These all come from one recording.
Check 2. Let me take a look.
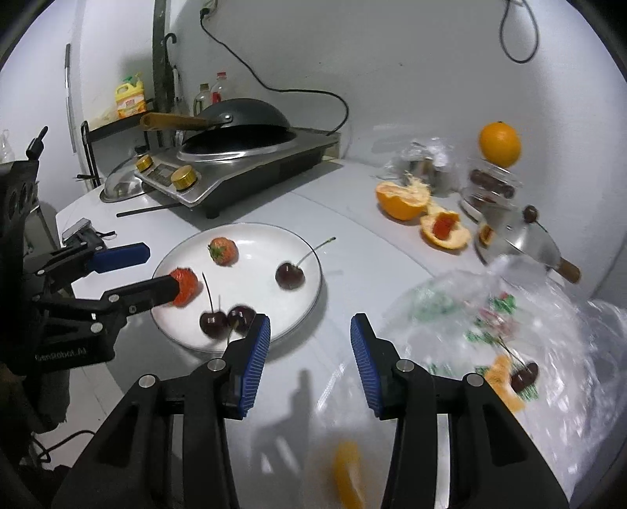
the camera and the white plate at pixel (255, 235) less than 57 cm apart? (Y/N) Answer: Y
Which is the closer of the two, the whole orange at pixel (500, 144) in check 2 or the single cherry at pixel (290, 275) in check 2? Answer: single cherry
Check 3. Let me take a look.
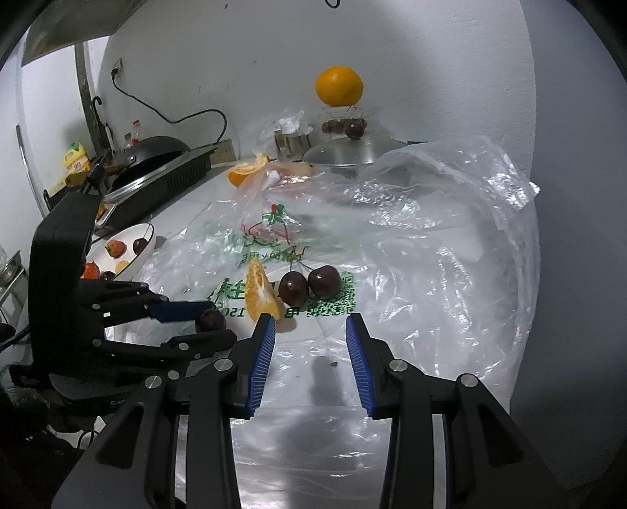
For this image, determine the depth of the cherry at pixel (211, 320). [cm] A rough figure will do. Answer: 18
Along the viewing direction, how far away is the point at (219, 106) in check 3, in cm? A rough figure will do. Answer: 63
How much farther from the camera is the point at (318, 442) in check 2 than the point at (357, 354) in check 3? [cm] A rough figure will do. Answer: 5
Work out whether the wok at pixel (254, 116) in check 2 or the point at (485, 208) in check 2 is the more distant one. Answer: wok at pixel (254, 116) in check 2
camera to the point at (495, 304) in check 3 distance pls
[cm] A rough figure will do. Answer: 10
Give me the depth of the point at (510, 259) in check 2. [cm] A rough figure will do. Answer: 20
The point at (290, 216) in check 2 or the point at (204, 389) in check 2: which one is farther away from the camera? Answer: point at (290, 216) in check 2
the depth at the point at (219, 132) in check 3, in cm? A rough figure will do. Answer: 68
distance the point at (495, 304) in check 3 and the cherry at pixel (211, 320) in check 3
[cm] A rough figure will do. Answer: 20
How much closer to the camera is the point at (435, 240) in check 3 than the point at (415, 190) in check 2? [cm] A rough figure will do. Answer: 22
